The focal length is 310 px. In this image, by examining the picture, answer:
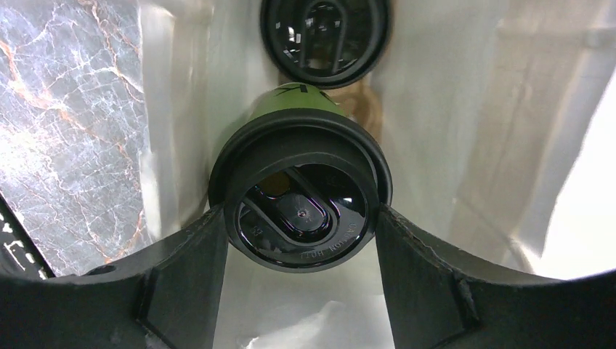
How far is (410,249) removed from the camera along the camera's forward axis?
0.095 m

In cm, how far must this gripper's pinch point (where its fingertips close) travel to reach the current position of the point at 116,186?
22.9

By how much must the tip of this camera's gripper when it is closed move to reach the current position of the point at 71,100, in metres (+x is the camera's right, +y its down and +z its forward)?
(-0.189, -0.077, 0.103)

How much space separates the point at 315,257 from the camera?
15.0 cm

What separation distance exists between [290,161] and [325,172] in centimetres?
1.9

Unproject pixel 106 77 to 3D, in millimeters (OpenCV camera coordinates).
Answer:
(-167, -82, 259)

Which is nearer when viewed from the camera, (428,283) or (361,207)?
(428,283)

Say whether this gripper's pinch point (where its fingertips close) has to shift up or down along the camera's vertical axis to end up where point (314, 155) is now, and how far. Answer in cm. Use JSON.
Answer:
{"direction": "up", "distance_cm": 2.4}

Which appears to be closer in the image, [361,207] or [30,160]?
[361,207]

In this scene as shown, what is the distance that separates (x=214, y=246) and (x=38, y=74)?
0.232 meters

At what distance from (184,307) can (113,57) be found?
250 millimetres

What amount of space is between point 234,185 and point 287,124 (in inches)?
1.30

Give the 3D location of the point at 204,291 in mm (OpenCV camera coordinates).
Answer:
(-34, 38, 104)

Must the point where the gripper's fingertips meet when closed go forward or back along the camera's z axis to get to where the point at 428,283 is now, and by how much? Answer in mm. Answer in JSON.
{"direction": "back", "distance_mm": 67}

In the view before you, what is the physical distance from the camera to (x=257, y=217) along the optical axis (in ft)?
0.460

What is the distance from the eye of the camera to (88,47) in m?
0.246

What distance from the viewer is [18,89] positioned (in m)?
0.233

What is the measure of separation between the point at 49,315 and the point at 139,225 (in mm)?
304

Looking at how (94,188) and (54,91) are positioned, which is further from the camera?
(94,188)

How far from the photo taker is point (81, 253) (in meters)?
0.299

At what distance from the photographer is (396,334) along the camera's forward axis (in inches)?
4.39

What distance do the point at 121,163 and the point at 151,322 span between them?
0.263 metres

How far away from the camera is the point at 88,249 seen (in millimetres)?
300

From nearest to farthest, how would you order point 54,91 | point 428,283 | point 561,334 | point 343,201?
point 561,334, point 428,283, point 343,201, point 54,91

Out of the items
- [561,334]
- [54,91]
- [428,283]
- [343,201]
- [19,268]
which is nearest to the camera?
[561,334]

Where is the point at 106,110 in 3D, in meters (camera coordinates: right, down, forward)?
(-0.172, -0.056, 0.268)

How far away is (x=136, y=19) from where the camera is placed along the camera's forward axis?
0.254 m
